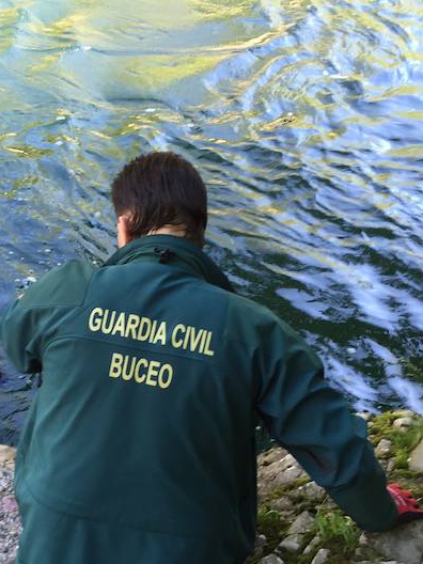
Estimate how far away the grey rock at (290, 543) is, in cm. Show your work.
Opposite edges: (280, 542), (304, 542)
Real span ≈ 10.7 cm
Apparent span = 304 - 280 = 24 px
Focal length ≈ 760 px
Depth = focal length · real span / apparent span = 760 · 10.7 / 24 = 338.8 cm
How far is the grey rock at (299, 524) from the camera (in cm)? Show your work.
Opposite edges: (288, 528), (315, 528)
Real span ≈ 12.2 cm
Apparent span = 315 - 288 = 27 px
Depth = focal length · real span / apparent span = 760 · 12.2 / 27 = 343.4 cm
